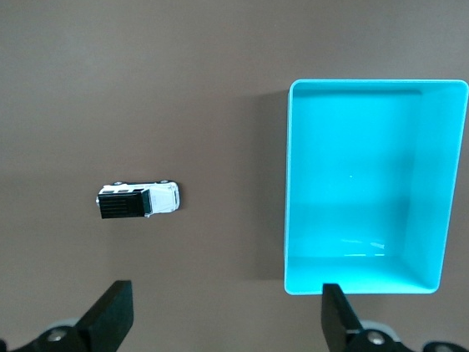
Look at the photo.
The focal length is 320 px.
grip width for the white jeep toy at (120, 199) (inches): 2.1
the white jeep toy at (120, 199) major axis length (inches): 5.1
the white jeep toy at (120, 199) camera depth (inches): 20.2
